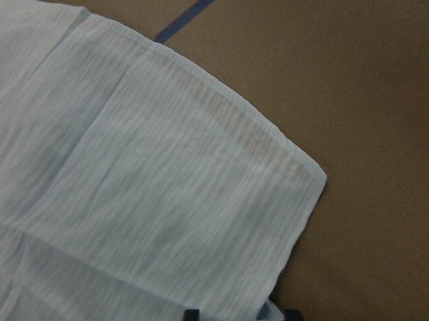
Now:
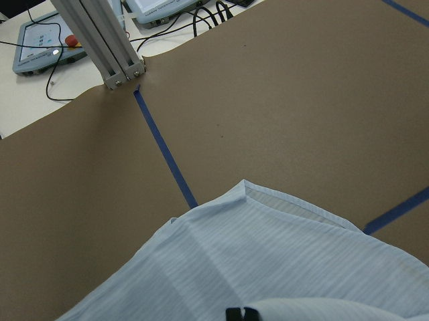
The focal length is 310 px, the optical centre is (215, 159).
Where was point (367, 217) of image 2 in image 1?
[159, 27]
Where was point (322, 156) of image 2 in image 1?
out of view
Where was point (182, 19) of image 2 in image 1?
out of view
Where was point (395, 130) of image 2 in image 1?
out of view
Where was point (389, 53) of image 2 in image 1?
out of view
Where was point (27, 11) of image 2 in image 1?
out of view
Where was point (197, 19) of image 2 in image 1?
out of view
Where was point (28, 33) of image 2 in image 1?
out of view
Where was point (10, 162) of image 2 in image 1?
out of view
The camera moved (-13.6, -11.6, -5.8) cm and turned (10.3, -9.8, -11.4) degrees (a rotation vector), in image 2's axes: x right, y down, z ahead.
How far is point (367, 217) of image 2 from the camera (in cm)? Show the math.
Match in image 1: (159, 27)
Lens distortion: small
Without the rotation = (159, 27) rotated by (-10.3, 9.8, 11.4) degrees = (234, 87)
Disparity in x = 234 - 367 = -133 px
Pixels from centre = 234 - 215 = 19 px
Depth = (focal length · move right - pixels from centre · move ahead) / disparity = (310 · (-13.6) - 19 · (-5.8)) / (-133) = (-4216 - (-110.2)) / (-133) = -4105.8 / (-133) = 30.9 cm
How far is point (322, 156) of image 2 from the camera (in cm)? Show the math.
Match in image 1: out of view, so can't triangulate
Estimated depth ≈ 35.5 cm
